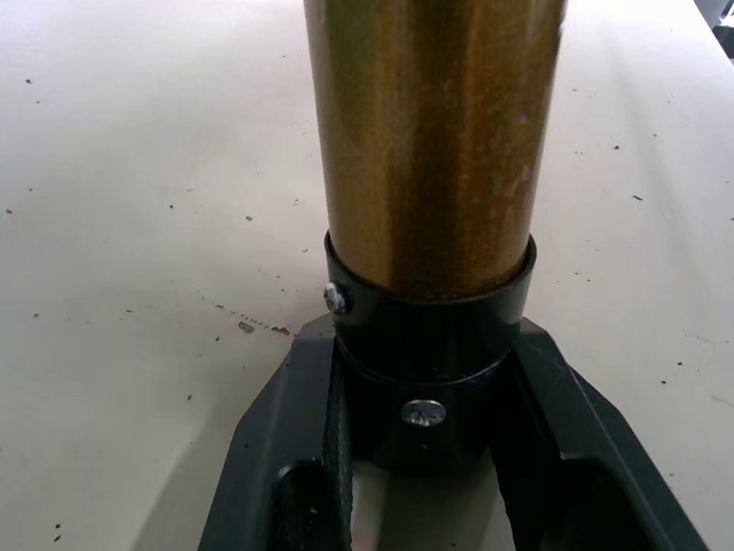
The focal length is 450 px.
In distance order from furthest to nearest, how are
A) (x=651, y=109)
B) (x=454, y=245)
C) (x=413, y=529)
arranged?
(x=651, y=109) → (x=413, y=529) → (x=454, y=245)

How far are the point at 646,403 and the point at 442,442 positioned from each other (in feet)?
0.179

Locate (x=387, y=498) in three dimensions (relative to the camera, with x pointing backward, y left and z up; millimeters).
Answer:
(-82, -4, -41)

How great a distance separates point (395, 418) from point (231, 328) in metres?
0.050

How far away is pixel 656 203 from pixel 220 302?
0.138m

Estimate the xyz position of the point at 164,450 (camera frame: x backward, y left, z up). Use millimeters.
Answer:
(-86, 39, -34)

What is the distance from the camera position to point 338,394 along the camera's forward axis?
0.067m

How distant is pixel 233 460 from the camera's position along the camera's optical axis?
0.060m

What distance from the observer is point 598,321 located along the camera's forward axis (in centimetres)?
11.3

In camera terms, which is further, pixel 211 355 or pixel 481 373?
pixel 211 355

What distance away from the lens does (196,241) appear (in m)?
0.124

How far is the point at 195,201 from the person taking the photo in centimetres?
13.5

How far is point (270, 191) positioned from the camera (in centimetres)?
13.8

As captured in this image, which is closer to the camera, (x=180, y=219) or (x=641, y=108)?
(x=180, y=219)

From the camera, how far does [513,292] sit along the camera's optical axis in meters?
0.061

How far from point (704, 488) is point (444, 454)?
0.178 feet

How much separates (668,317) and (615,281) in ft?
0.050

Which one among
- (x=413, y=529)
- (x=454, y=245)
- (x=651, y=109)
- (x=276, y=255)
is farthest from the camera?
(x=651, y=109)

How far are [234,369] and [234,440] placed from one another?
3.8cm

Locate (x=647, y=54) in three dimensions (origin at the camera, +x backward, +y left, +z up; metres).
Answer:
(-0.219, -0.138, 0.108)

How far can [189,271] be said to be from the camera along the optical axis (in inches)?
4.58

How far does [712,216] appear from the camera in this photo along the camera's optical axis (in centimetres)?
14.2
